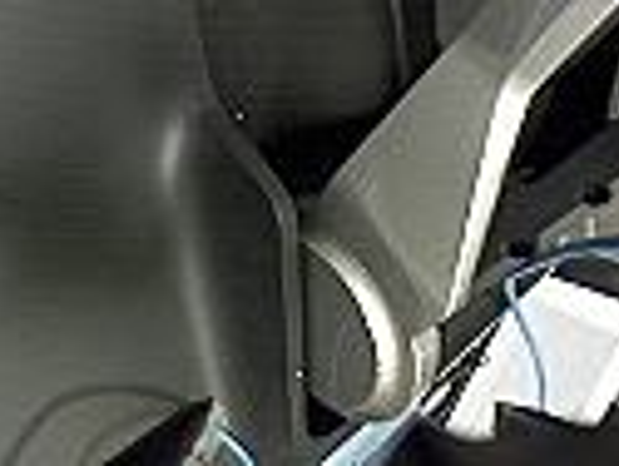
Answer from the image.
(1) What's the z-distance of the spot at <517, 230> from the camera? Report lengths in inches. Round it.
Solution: 7
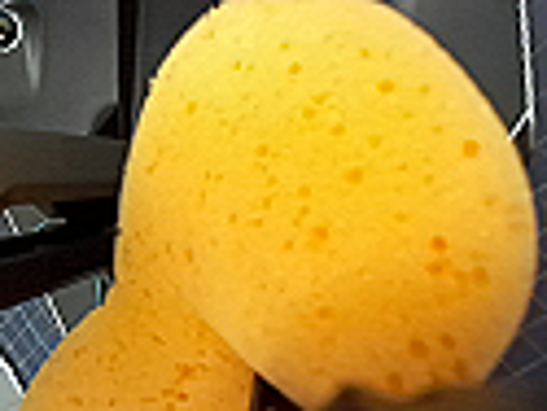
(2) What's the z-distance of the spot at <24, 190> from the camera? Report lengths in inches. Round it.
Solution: 6
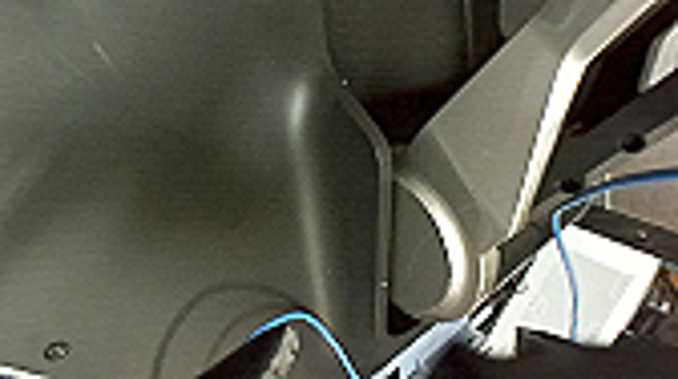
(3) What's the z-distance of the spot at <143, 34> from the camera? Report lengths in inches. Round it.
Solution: 6
